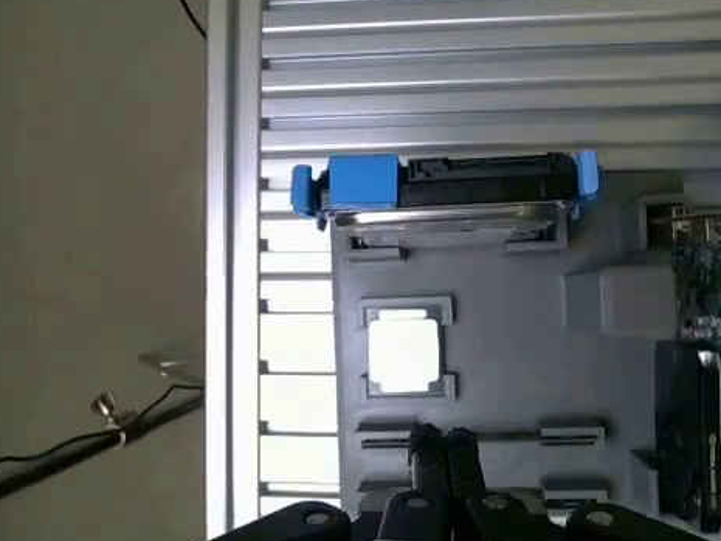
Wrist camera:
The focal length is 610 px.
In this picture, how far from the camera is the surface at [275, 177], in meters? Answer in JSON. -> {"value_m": 0.409}
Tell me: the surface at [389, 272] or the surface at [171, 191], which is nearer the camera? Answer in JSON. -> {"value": "surface at [389, 272]"}
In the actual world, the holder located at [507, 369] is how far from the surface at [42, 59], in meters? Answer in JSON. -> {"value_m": 1.394}
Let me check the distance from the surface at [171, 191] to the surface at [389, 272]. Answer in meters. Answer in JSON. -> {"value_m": 1.029}
